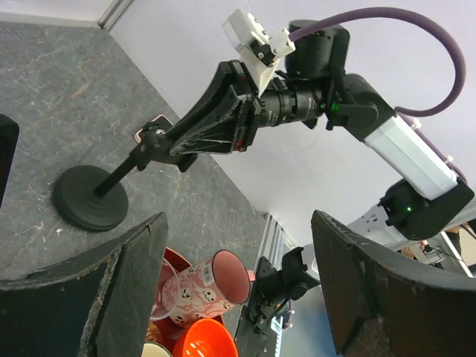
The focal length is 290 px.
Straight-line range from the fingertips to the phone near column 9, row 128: seven inches.
